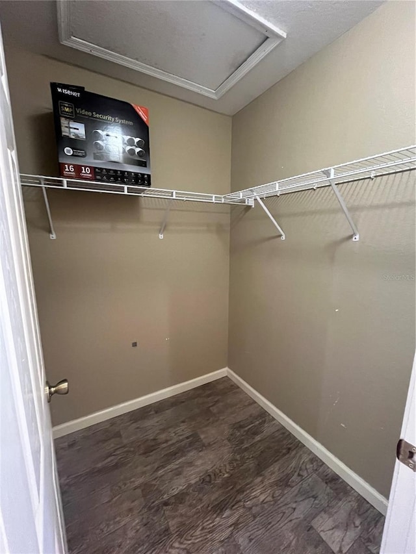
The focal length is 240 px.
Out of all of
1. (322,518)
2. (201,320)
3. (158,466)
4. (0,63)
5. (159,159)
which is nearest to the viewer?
(0,63)

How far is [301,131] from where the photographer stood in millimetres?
1547

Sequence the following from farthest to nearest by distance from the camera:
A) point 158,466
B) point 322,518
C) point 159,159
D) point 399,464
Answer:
point 159,159 → point 158,466 → point 322,518 → point 399,464

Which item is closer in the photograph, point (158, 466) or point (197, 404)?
point (158, 466)

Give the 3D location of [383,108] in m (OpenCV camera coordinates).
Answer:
(0.83, -0.80, 1.15)

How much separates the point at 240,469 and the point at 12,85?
2.65 m

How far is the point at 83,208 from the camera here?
166cm

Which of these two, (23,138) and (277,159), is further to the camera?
(277,159)

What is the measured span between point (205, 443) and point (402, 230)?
5.87ft

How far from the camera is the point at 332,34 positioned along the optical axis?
128 cm

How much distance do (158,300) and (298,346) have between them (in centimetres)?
114

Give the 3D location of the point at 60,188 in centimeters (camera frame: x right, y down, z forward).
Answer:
(-88, -53, 145)

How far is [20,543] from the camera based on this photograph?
240 mm

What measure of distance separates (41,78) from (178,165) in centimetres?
95

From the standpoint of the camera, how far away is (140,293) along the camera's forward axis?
6.38ft

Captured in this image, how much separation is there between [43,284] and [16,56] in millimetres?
1301

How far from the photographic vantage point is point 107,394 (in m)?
1.93

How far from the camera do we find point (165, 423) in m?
1.92

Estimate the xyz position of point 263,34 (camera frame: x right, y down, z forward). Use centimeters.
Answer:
(29, -128, 128)

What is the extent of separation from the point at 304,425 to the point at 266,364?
48 cm

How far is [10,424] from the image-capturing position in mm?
265

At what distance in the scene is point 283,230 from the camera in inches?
69.1

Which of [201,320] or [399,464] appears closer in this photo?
[399,464]
